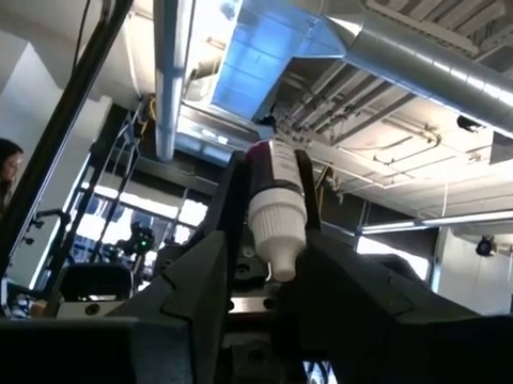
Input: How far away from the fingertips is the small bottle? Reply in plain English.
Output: About 0.013 m from the small bottle.
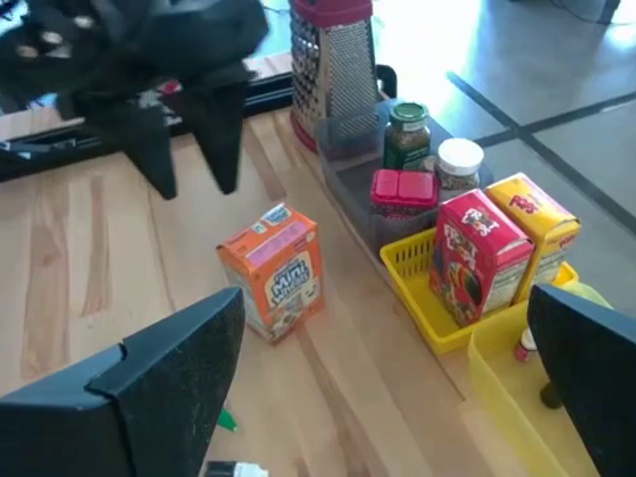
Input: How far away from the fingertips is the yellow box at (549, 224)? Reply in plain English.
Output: About 0.271 m from the yellow box at (549, 224).
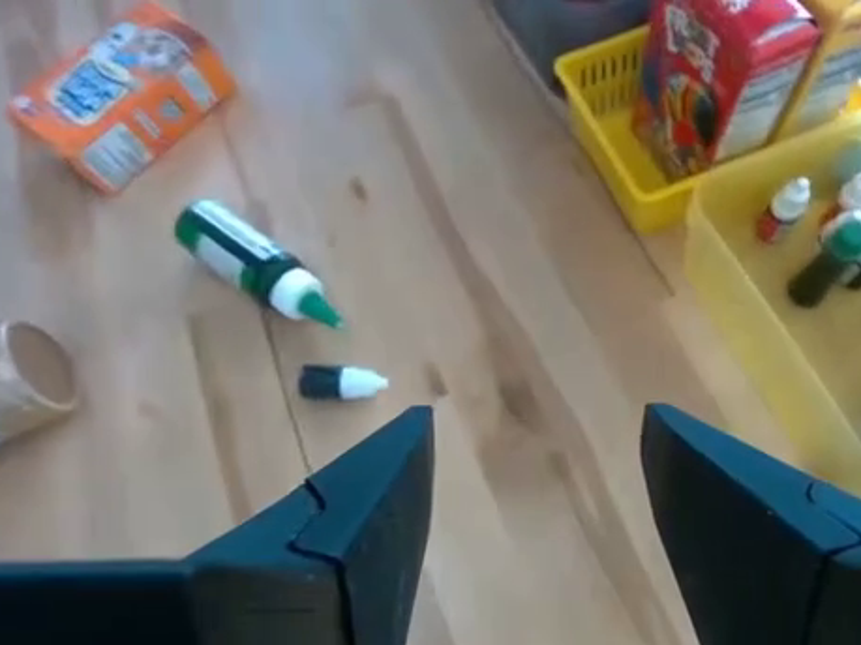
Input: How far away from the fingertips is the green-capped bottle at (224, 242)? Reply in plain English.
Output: About 0.300 m from the green-capped bottle at (224, 242).
